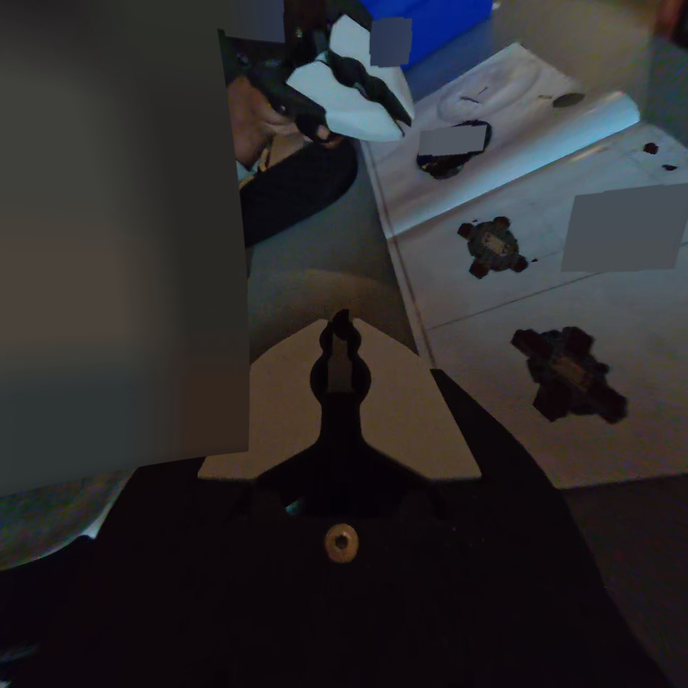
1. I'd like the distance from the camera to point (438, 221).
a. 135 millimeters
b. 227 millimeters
b
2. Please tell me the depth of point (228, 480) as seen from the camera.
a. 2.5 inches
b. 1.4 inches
a
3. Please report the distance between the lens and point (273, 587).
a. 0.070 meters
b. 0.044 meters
b
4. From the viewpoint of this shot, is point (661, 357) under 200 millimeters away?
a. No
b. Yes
b
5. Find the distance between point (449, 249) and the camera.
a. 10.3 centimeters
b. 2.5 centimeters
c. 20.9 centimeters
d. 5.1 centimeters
c
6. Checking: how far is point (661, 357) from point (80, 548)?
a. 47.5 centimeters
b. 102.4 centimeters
a
